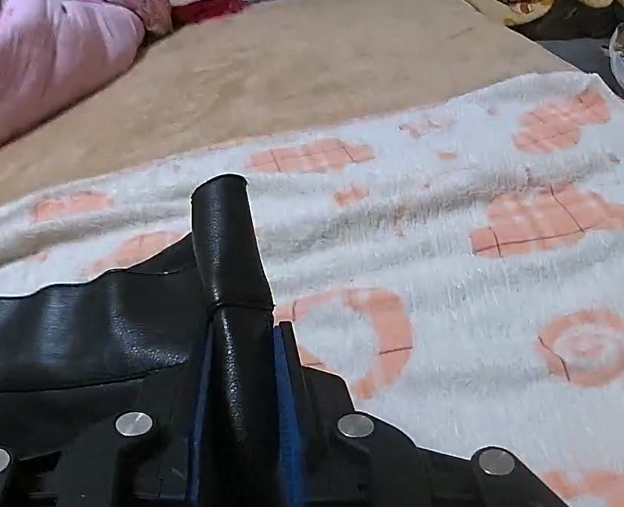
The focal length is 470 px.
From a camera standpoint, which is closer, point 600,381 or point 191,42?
point 600,381

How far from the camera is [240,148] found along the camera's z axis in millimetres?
523

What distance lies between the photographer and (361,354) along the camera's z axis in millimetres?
279

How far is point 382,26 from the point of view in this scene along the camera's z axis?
0.88 m

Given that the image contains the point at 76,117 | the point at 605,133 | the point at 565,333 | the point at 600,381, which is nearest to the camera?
the point at 600,381

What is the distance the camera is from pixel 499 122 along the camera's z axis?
0.47m

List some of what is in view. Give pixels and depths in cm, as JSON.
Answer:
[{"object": "white fleece blanket", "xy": [512, 253], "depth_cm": 31.4}]

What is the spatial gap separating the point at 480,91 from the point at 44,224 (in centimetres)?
52.7

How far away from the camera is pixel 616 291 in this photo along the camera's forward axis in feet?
0.87

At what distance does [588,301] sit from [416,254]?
0.13m

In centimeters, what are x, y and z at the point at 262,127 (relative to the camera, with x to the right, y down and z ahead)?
(-6.2, -16.3, 58.1)

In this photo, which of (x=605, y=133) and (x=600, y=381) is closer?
(x=600, y=381)

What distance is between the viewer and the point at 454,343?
0.27m

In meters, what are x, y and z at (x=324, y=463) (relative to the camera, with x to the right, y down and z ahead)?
(0.003, 0.036, 0.073)

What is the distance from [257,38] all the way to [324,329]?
2.906 feet

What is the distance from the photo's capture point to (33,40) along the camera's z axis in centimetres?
76.1

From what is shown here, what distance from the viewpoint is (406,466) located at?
0.07 m

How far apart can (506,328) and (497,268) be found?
0.175 feet
